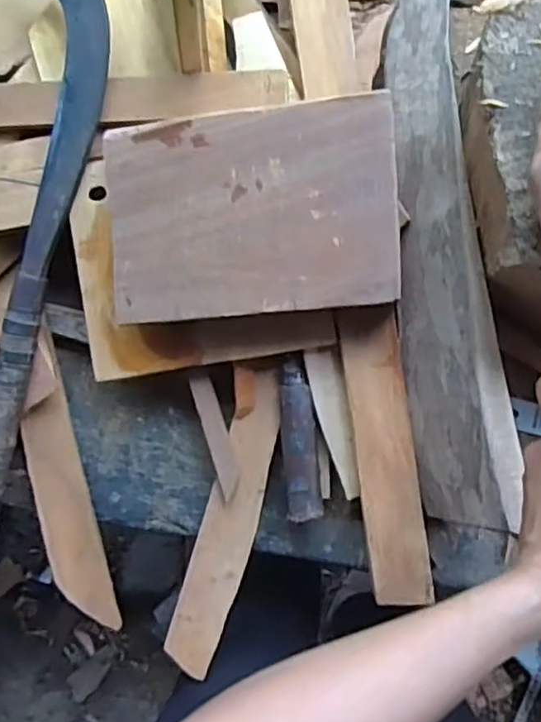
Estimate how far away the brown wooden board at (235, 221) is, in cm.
50.3
